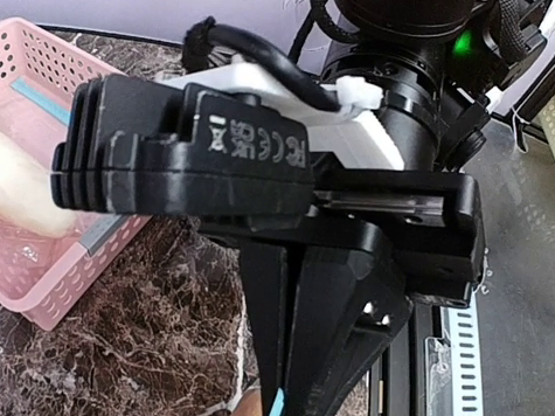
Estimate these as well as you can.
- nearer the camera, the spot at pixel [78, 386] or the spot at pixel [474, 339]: the spot at pixel [78, 386]
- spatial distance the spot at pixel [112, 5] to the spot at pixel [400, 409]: 64.6 cm
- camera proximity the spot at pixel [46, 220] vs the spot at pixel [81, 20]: the spot at pixel [46, 220]
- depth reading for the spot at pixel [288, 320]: 12.5 cm
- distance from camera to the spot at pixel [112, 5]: 53.0 cm
